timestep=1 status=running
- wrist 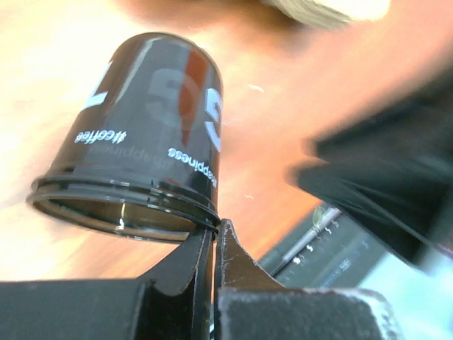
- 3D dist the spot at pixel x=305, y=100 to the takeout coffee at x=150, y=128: 0.243 m.
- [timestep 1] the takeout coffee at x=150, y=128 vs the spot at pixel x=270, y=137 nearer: The takeout coffee at x=150, y=128.
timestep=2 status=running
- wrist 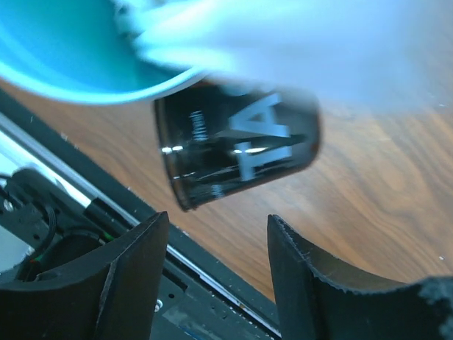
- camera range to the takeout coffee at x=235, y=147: 0.178 m.
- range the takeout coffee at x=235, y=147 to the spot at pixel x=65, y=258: 0.169 m.
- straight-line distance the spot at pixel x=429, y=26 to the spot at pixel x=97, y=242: 0.322 m.
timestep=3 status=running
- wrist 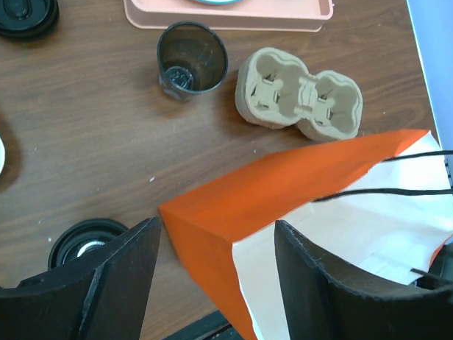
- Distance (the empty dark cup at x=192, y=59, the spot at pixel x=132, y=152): 0.160 m.
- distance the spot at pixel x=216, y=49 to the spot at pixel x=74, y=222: 0.296 m.
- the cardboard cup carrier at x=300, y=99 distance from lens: 0.434 m.
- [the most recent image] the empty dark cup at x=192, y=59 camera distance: 0.420 m.
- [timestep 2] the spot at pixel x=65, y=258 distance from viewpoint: 0.232 m.
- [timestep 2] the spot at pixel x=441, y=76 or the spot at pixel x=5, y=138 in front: The spot at pixel x=441, y=76.
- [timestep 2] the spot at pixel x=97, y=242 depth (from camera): 0.262 m.
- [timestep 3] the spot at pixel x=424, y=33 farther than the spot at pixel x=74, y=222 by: 0.276 m.
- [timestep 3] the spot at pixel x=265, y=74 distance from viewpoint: 0.445 m.
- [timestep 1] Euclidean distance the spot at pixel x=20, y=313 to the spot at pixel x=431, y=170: 0.108 m.
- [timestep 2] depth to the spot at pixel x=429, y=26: 0.206 m.
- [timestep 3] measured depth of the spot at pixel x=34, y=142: 0.370 m.
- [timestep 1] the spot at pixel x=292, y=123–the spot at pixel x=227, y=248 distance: 0.241 m.
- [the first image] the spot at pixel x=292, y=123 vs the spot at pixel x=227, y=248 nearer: The spot at pixel x=227, y=248.
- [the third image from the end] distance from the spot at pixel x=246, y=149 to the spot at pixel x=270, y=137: 0.032 m.
